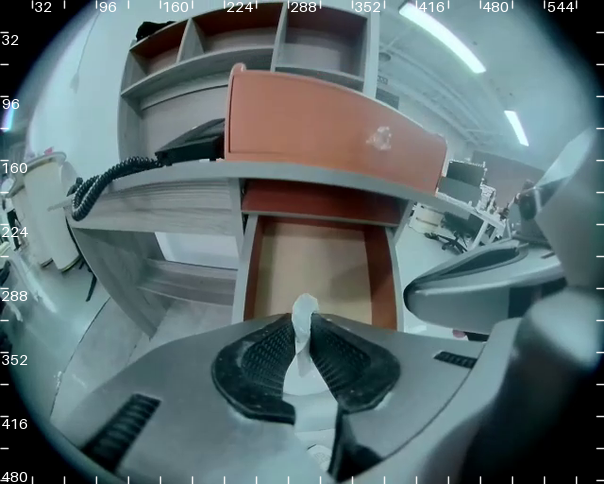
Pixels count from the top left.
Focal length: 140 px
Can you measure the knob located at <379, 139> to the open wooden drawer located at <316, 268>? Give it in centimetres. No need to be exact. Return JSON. {"estimate_cm": 18}
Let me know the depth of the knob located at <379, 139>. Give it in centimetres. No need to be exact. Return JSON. {"estimate_cm": 10}
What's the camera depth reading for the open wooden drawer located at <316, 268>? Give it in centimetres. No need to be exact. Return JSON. {"estimate_cm": 21}
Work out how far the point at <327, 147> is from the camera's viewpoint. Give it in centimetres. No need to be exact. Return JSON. {"estimate_cm": 11}
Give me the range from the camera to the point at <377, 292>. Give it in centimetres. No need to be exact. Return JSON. {"estimate_cm": 19}
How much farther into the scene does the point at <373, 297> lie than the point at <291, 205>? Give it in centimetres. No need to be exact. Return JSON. {"estimate_cm": 3}
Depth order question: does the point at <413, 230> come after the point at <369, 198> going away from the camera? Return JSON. {"estimate": true}
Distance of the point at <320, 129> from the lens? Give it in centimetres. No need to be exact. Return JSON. {"estimate_cm": 10}
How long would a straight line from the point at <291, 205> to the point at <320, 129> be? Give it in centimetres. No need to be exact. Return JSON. {"estimate_cm": 9}
